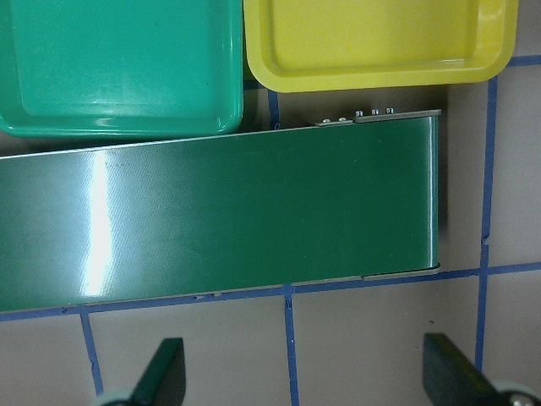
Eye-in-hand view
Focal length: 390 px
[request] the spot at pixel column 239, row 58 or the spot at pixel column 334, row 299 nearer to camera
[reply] the spot at pixel column 239, row 58
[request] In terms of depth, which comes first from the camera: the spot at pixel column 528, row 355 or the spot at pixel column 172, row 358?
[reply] the spot at pixel column 172, row 358
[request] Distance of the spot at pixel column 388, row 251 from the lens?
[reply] 38.2 cm
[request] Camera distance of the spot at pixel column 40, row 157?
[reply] 35.5 cm
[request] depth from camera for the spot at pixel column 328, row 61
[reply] 40.6 cm
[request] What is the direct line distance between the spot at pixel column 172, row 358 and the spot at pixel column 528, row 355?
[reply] 54.0 cm
